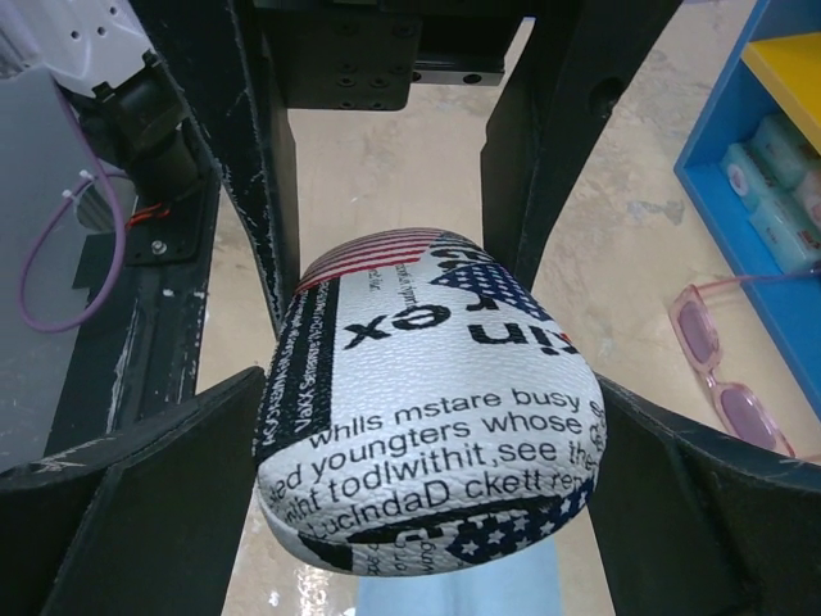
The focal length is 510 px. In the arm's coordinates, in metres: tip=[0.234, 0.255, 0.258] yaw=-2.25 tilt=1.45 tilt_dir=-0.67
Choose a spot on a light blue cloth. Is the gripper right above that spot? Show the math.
Light blue cloth: pixel (517, 584)
Spot straight below the gripper: (415, 376)
Gap right in the picture ≈ 0.056 m
Gap up in the picture ≈ -0.036 m
Picture right, in the arm's axes = (cos(yaw), sin(yaw)) = (cos(-2.25), sin(-2.25)) = (-0.628, -0.778)
Picture up, in the arm's axes = (-sin(yaw), cos(yaw)) = (0.778, -0.628)
Move = gap right × picture right + gap up × picture up = 0.056 × (-0.628, -0.778) + (-0.036) × (0.778, -0.628) = (-0.063, -0.021) m
New position = tip + move = (0.234, 0.255) + (-0.063, -0.021) = (0.171, 0.234) m
Distance to move = √((-0.063)² + (-0.021)²) = 0.066 m
Lined up (within 0.02 m)? 0.066 ≥ 0.02, so no
